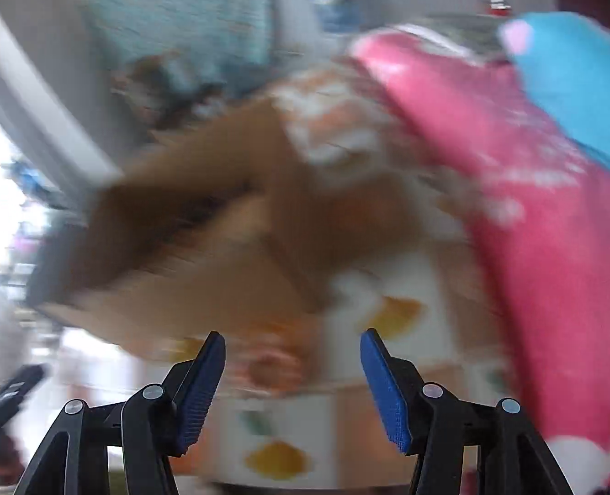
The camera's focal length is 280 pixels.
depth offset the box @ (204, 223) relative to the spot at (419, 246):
12.2 cm
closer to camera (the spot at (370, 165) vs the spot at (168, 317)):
the spot at (168, 317)
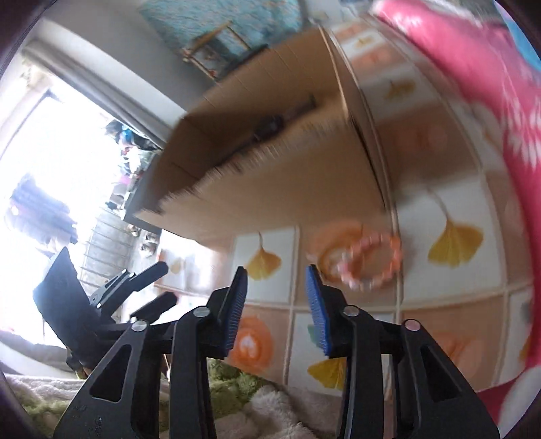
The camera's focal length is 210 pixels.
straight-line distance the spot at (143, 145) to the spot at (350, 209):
195.9 cm
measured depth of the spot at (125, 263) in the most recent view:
196.6 cm
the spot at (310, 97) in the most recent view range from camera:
27.3 cm
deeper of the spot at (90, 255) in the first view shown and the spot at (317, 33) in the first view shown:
the spot at (317, 33) in the first view shown
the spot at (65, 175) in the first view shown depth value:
122.4 cm
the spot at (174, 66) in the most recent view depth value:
130.1 cm
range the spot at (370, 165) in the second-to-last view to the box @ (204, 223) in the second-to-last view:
20.0 cm
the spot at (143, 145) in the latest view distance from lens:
150.3 cm
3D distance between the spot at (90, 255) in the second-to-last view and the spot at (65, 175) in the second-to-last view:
159.3 cm
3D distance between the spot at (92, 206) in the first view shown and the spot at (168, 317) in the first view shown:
23.5 cm
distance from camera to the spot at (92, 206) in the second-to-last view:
30.2 cm
